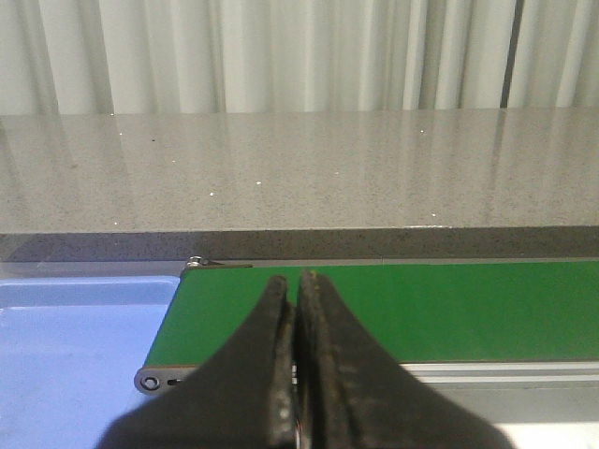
> Which of the surface at (63, 398) and the surface at (169, 90) is at the front, depth-wise?
(A) the surface at (169, 90)
(B) the surface at (63, 398)
B
> please estimate depth for the surface at (368, 23)
(A) 1038 mm
(B) 1856 mm
A
> Tell me how far it is between the surface at (169, 90) and the surface at (368, 23).
(A) 174 mm
(B) 501 mm
(C) 295 mm
B
> Is the surface at (447, 47) less than 600 mm away from where the picture was taken?
(A) Yes
(B) No
B
> Between the surface at (447, 47) and the surface at (92, 341), how far is it?
(A) 2074 mm
(B) 433 mm
(C) 947 mm
(D) 4541 mm
C
> Work out how far the surface at (92, 341) is from the camera's viewpoint.
(A) 1033 mm
(B) 513 mm
B
> If I'm looking through this camera, how far away is the surface at (297, 402)?
(A) 102 mm
(B) 70 mm
A
